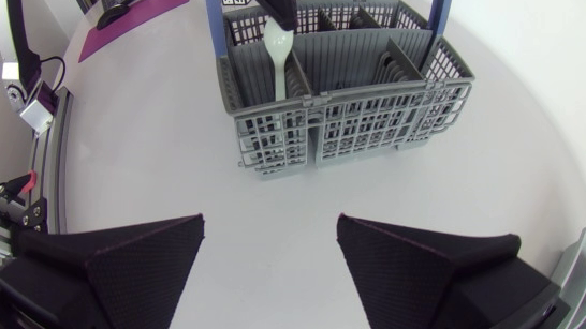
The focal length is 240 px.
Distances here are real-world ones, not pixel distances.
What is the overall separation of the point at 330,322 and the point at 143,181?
0.261 metres

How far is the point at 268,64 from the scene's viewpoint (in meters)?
0.218

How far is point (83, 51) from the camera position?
44.1 centimetres

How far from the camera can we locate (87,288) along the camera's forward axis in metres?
0.033

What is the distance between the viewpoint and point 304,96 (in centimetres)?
16.4

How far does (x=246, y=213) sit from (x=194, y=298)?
0.104 m

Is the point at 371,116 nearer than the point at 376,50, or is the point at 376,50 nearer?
the point at 371,116

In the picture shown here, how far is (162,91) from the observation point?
0.329m

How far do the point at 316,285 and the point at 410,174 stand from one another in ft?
0.518

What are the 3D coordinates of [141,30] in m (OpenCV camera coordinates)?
(-0.362, -0.326, 0.441)

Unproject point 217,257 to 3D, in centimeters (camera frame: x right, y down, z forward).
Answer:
(-7.3, 9.3, 22.0)

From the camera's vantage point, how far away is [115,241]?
49mm

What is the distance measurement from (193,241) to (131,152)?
0.837 feet

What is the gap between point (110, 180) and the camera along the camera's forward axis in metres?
0.261

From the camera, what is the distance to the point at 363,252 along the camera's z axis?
0.093 metres

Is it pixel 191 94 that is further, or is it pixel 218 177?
pixel 191 94

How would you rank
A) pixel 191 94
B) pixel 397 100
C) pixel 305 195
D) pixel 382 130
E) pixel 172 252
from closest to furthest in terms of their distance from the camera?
1. pixel 172 252
2. pixel 397 100
3. pixel 382 130
4. pixel 305 195
5. pixel 191 94

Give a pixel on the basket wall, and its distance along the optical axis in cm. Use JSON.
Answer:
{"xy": [369, 129], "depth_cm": 21.7}

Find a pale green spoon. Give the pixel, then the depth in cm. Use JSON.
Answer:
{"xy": [278, 50], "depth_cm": 18.9}
